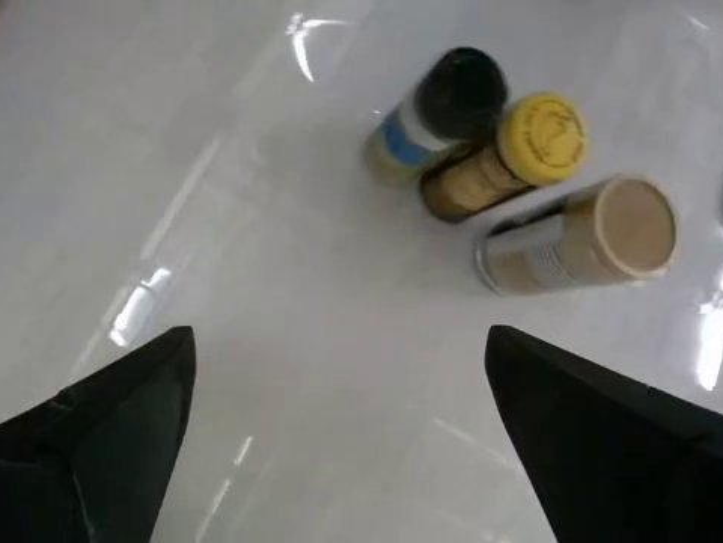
Measured against the black-lidded jar near (445, 118), the tan-lidded jar near (601, 239) falls to the right in the image.
Vertical direction in the photo, the tan-lidded jar near (601, 239) to the black-lidded jar near (445, 118): up.
